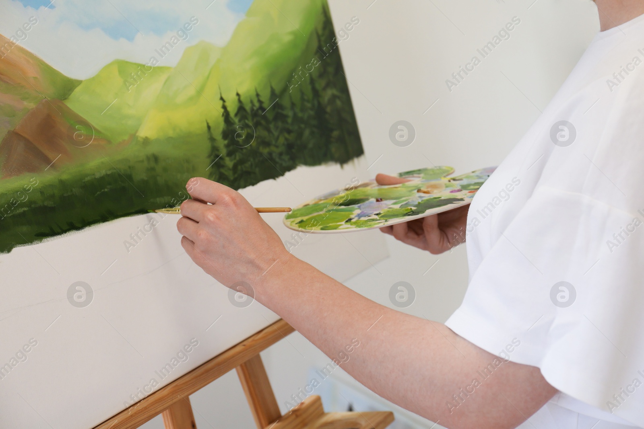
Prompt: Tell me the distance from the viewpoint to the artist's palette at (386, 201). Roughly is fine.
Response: about 29 inches

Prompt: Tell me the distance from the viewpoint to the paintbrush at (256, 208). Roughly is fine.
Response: about 25 inches

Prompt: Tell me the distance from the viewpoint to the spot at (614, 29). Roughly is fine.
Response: about 20 inches

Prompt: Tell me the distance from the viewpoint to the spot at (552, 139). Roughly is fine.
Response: about 20 inches

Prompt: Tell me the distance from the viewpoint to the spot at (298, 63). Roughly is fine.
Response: about 35 inches

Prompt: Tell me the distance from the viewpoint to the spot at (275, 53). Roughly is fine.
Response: about 33 inches

